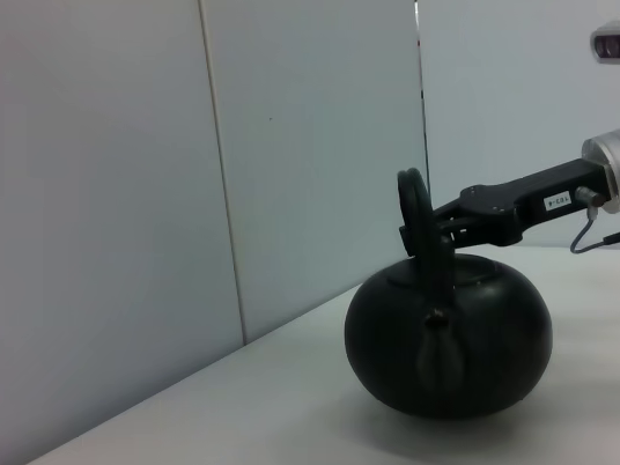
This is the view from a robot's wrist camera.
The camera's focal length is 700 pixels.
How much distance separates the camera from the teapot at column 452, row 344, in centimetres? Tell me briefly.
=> The teapot at column 452, row 344 is at a depth of 41.2 centimetres.
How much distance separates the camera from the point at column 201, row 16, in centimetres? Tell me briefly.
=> The point at column 201, row 16 is at a depth of 61.3 centimetres.
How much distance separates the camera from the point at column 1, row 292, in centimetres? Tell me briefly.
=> The point at column 1, row 292 is at a depth of 47.8 centimetres.
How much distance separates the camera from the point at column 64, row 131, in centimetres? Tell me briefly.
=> The point at column 64, row 131 is at a depth of 50.8 centimetres.
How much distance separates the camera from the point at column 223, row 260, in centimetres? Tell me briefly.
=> The point at column 223, row 260 is at a depth of 65.5 centimetres.
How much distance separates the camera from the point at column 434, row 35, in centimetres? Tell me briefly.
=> The point at column 434, row 35 is at a depth of 94.1 centimetres.
